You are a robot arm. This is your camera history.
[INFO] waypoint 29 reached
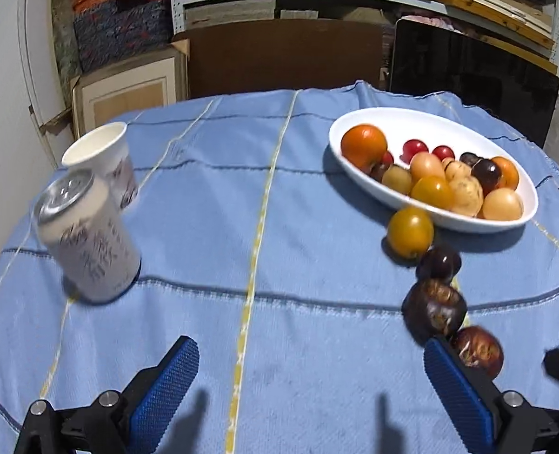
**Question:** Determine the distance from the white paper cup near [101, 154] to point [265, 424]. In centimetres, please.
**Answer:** 24.7 centimetres

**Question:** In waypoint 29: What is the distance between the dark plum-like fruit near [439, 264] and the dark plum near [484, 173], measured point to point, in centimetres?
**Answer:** 12.1 centimetres

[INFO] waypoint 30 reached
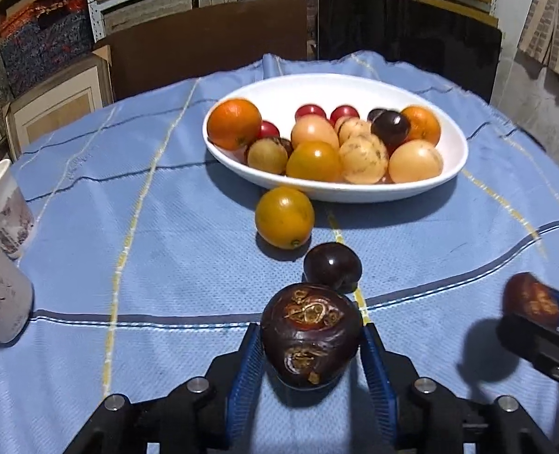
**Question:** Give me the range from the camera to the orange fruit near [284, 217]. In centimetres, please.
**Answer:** 16.9 centimetres

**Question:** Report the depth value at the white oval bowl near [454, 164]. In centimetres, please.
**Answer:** 20.5 centimetres

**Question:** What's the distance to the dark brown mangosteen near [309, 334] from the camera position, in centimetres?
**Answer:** 10.3 centimetres

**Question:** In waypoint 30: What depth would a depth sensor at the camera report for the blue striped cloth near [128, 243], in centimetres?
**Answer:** 20.3 centimetres

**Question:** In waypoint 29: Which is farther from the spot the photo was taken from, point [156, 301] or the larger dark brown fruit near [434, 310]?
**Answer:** Point [156, 301]

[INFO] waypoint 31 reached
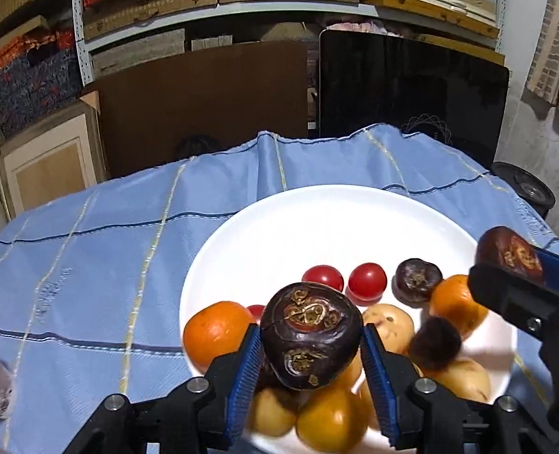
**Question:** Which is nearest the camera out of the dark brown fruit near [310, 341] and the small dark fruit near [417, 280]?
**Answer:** The dark brown fruit

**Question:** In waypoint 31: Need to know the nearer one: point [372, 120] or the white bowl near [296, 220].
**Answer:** The white bowl near [296, 220]

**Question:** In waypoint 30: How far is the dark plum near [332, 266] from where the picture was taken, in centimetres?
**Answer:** 14.6 centimetres

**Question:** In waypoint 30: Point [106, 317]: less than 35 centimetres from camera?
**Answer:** Yep

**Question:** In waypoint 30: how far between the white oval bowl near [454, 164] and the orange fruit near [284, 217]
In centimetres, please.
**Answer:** 15.5 centimetres

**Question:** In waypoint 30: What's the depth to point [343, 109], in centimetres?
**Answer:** 26.9 centimetres

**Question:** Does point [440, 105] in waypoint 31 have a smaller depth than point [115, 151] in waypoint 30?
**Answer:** Nope

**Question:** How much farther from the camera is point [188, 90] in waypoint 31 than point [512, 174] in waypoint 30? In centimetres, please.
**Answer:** 76.2 centimetres

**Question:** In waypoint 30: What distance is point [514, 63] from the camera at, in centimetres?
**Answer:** 96.1 centimetres

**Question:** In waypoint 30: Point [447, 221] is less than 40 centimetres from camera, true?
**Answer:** Yep

